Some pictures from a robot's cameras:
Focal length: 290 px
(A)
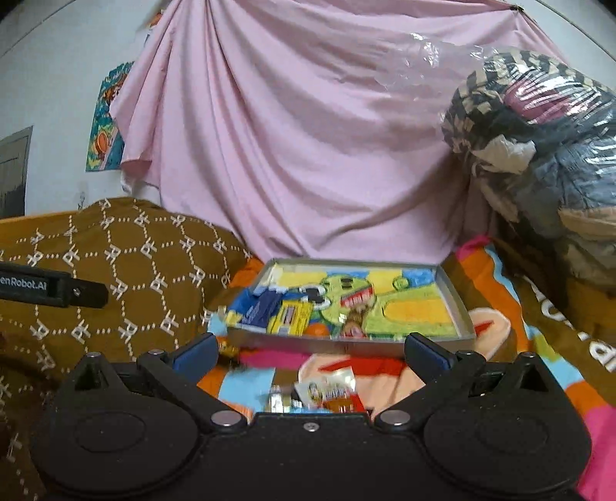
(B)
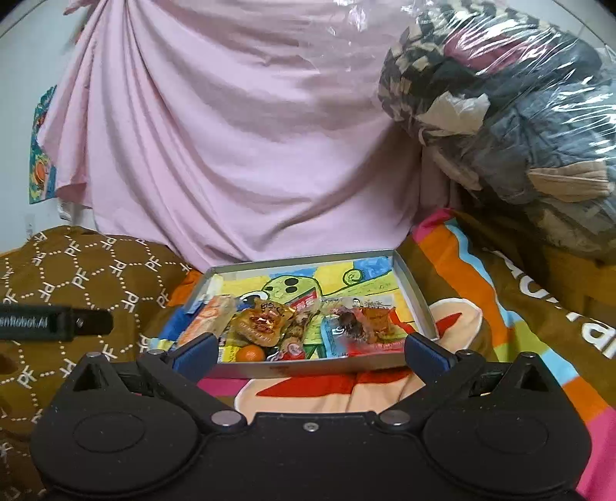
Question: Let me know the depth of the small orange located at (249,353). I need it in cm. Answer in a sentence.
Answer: Seen from the camera, the small orange located at (249,353) lies at a depth of 31.6 centimetres.

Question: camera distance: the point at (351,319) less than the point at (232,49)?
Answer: yes

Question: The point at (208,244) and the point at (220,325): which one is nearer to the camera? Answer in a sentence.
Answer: In the comparison between the point at (208,244) and the point at (220,325), the closer to the camera is the point at (220,325).

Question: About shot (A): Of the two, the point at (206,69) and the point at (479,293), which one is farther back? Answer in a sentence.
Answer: Depth comparison of the point at (206,69) and the point at (479,293): the farther is the point at (206,69).

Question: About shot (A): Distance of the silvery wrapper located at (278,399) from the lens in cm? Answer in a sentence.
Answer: From the lens, the silvery wrapper located at (278,399) is about 31.3 centimetres away.

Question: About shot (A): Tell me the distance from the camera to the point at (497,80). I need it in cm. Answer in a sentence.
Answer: The distance from the camera to the point at (497,80) is 32.7 centimetres.

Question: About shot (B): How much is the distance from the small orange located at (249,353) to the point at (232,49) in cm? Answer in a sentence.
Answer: The vector from the small orange located at (249,353) to the point at (232,49) has a length of 63.2 centimetres.

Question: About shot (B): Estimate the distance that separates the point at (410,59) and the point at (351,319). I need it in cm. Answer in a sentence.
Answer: The point at (351,319) lies at a distance from the point at (410,59) of about 36.6 centimetres.

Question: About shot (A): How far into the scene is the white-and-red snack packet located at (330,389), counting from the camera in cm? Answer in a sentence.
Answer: Seen from the camera, the white-and-red snack packet located at (330,389) lies at a depth of 33.3 centimetres.

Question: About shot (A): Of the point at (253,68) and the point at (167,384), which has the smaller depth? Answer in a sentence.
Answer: The point at (253,68) and the point at (167,384) differ in depth, and the closer of them is the point at (167,384).

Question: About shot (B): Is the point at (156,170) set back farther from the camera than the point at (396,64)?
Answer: yes

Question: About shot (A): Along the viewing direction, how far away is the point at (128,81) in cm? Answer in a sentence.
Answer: The estimated depth of the point at (128,81) from the camera is 52.5 centimetres.

